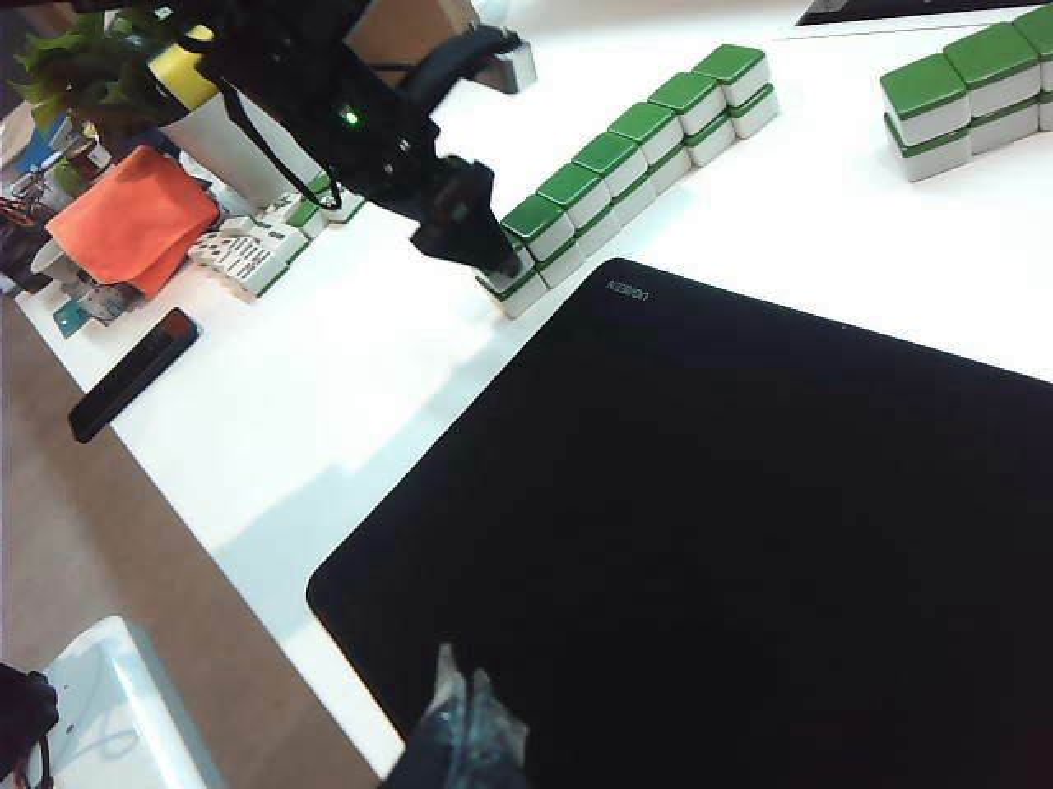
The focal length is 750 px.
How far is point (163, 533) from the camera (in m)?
1.946
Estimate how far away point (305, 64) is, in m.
0.384
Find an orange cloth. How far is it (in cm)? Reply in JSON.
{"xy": [134, 216], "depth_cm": 84.7}
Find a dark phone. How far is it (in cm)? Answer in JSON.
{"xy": [137, 372], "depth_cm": 73.8}
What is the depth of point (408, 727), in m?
0.344
